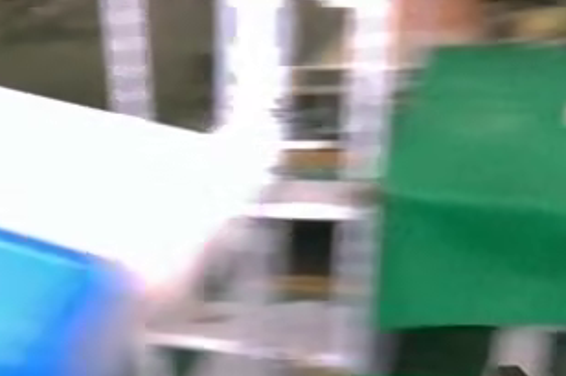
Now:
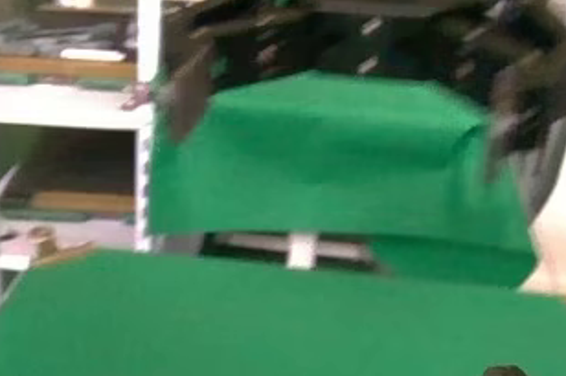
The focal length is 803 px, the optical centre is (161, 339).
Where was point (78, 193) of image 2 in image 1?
[278, 273]
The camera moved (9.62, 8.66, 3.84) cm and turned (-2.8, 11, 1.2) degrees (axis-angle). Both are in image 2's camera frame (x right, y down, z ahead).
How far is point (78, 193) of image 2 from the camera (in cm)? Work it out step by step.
Match in image 1: (278, 273)
Lens distortion: small
With the camera's turn undone = (278, 273) rotated by (2.8, -11, -1.2) degrees = (121, 233)
Parallax in x = 121 - 78 = 43 px
Pixels from centre = 121 - 161 = -40 px
Depth = (focal length * move right - pixels from centre * move ahead) / parallax = (803 * 9.62 - (-40) * 3.84) / 43 = (7724.86 - (-153.6)) / 43 = 7878.46 / 43 = 183.2 cm
